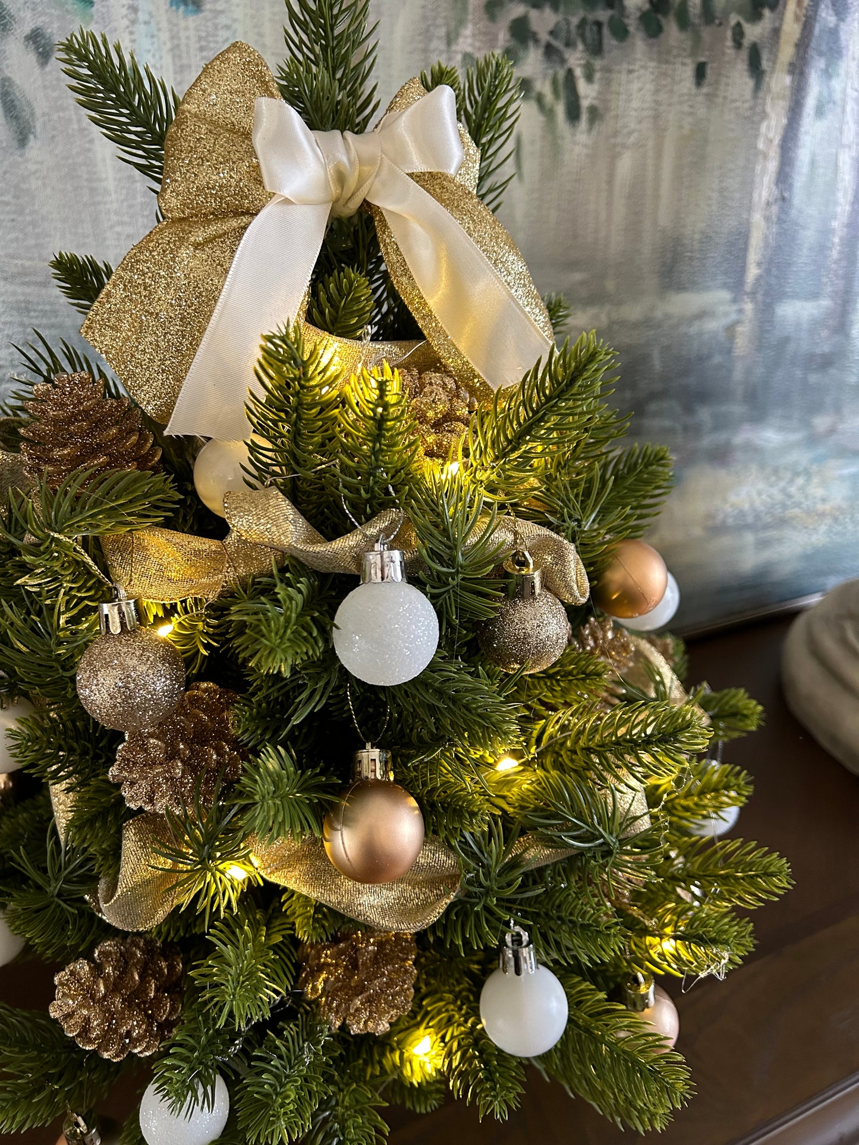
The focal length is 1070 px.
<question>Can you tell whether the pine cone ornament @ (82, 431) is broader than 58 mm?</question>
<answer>No.</answer>
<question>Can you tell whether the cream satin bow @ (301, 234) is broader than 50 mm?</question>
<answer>Yes.</answer>
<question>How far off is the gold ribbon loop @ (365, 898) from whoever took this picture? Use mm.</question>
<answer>About 343 mm.</answer>
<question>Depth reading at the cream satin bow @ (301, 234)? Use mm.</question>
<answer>About 333 mm.</answer>
